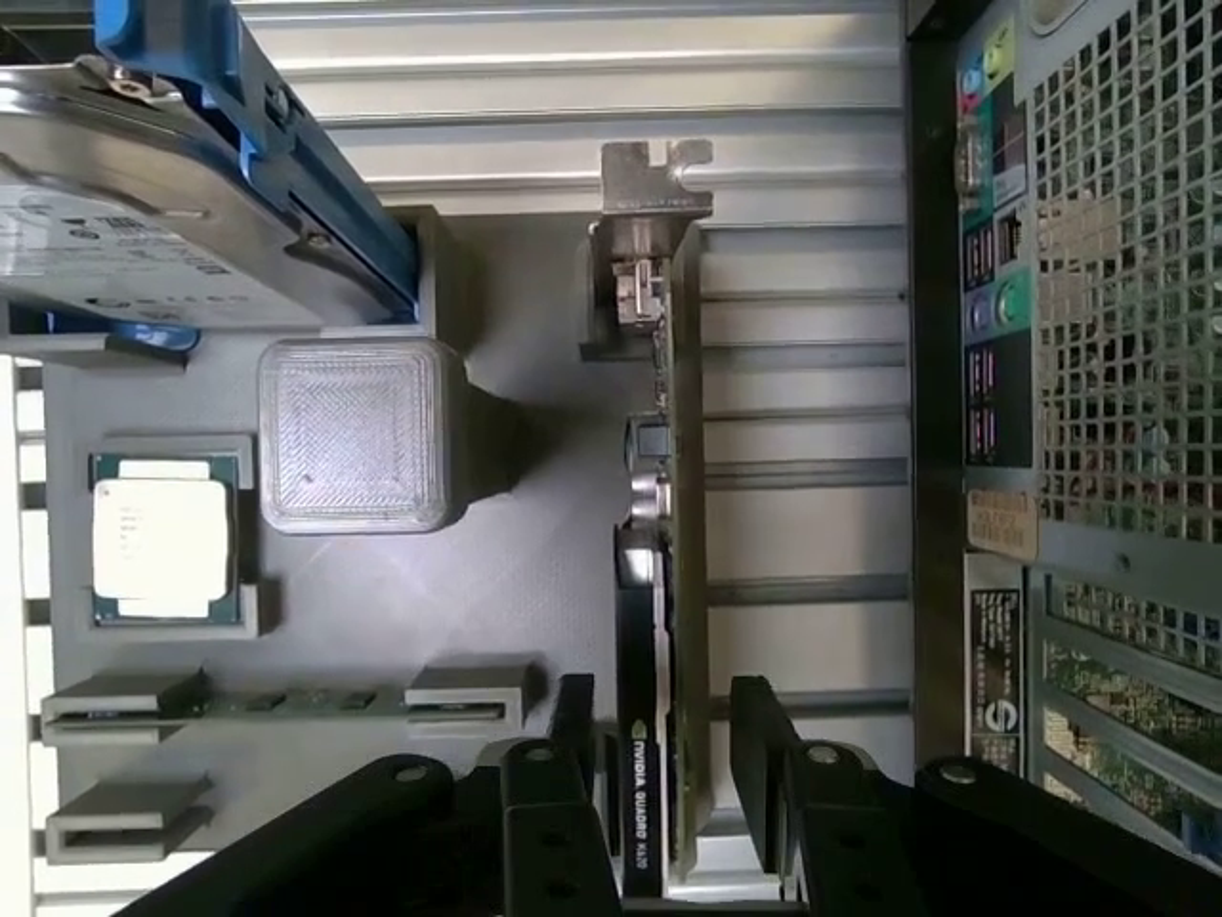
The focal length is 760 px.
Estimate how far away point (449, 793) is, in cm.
10.4
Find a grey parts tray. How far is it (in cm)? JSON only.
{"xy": [535, 574], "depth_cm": 24.8}
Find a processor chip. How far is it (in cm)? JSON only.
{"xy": [168, 539], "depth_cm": 23.2}
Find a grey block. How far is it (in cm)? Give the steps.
Location: (361, 434)
Opposite edges: (260, 435), (468, 435)
Span in pixels = 468 - 260 = 208 px
Real span ≈ 3.0 cm
Distance = focal length · real span / span in pixels = 760 · 3.0 / 208 = 11.0 cm
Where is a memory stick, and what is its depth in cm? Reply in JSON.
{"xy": [287, 702], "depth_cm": 24.1}
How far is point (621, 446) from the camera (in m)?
0.25
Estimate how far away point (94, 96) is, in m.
0.10
